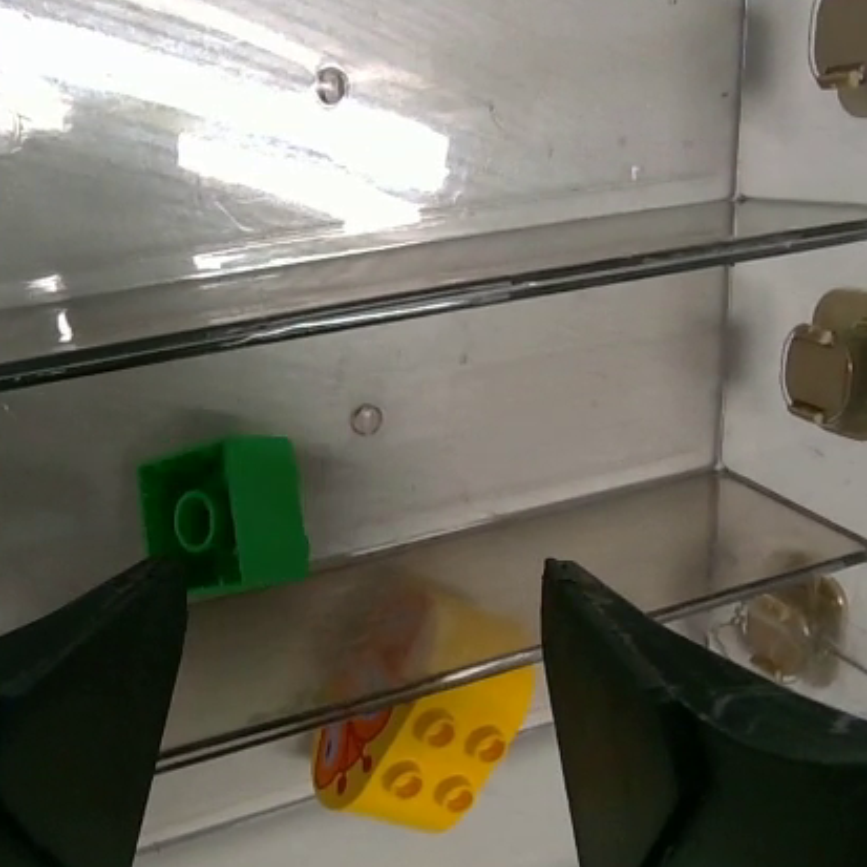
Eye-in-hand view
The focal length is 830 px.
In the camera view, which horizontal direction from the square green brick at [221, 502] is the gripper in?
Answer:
right
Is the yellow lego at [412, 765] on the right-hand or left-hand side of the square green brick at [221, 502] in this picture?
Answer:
right
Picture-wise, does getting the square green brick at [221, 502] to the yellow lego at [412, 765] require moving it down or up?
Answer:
down
